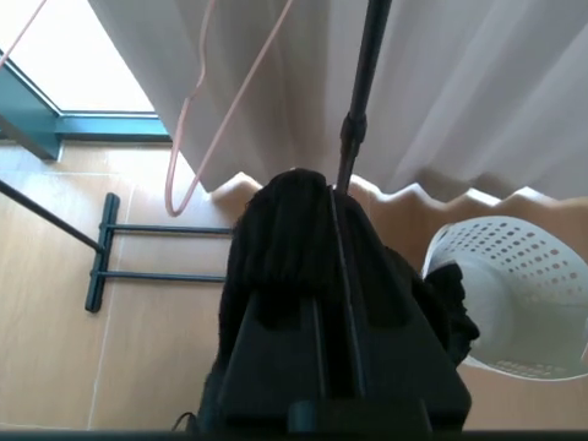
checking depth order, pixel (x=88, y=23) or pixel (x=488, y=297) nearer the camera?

Pixel (x=88, y=23) is nearer the lens.

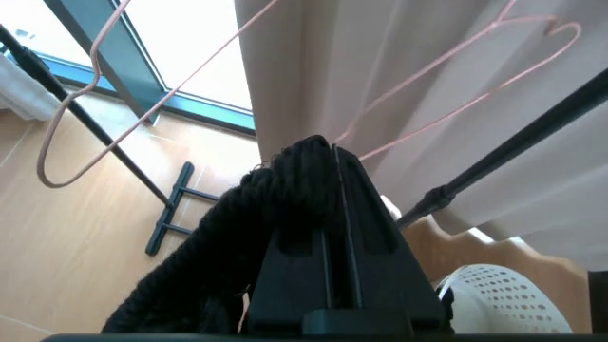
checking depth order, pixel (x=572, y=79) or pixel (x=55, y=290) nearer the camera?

Pixel (x=572, y=79) is nearer the lens.

